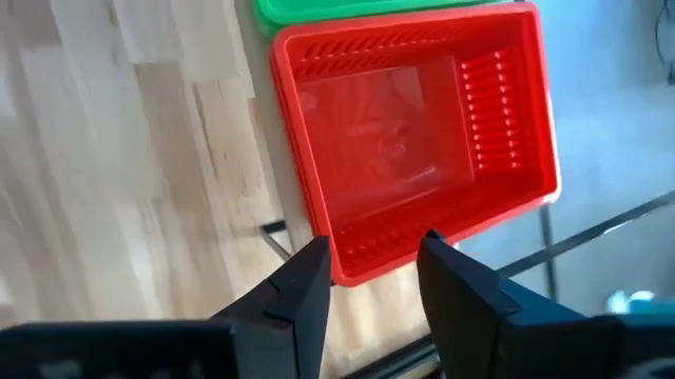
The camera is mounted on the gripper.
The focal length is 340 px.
the red basket at 416,125 offset above or below gripper aim (wrist camera) (cm; use signs: + is down): -1.6
jaw tips to the red basket at 416,125 forward along the gripper's axis (cm): 13.6
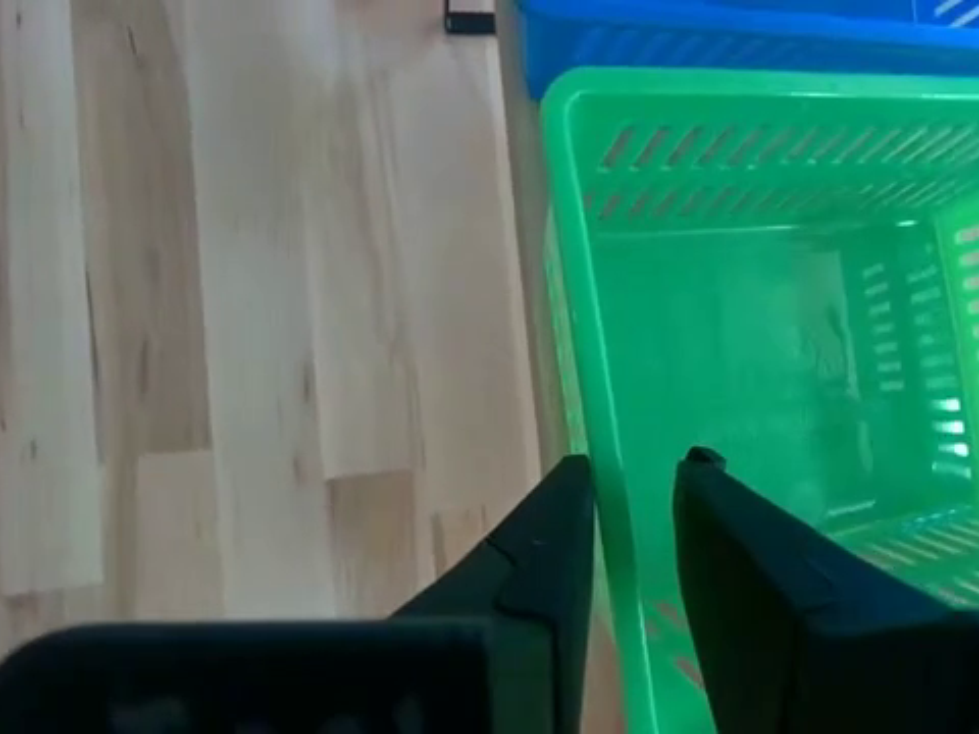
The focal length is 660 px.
jaw tips to the green basket at 831,349 forward along the gripper's axis (cm): 8.1
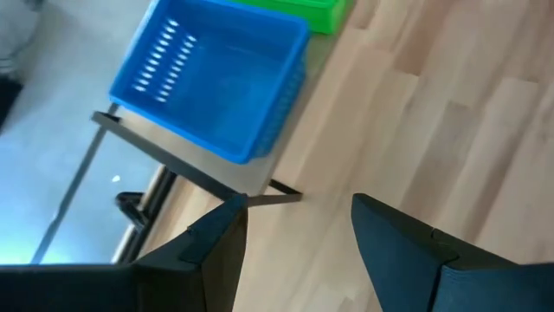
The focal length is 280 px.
jaw tips to the blue basket at 212,82 forward along the gripper's axis (cm): 19.0
